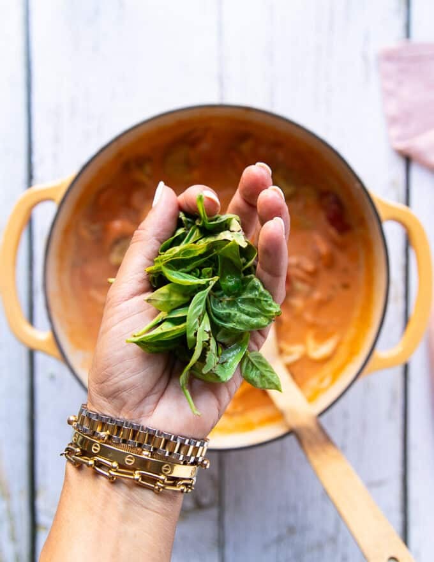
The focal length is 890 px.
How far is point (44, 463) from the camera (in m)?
0.628
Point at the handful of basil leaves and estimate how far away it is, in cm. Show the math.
Location: (209, 303)
Opposite edges: (198, 196), (198, 414)
Apparent size = 414 − 196 = 218 px
Real size ≈ 11.6 cm
Depth = focal length × real size / apparent size = 890 × 11.6 / 218 = 47.4 cm
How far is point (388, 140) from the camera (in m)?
0.630
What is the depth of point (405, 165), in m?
0.633
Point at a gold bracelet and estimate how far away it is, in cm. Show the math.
Location: (131, 453)
Opposite edges: (72, 437), (207, 467)
Apparent size = √((207 − 72)² + (467 − 437)²) = 138 px
Real size ≈ 7.6 cm
Depth = focal length × real size / apparent size = 890 × 7.6 / 138 = 49.0 cm
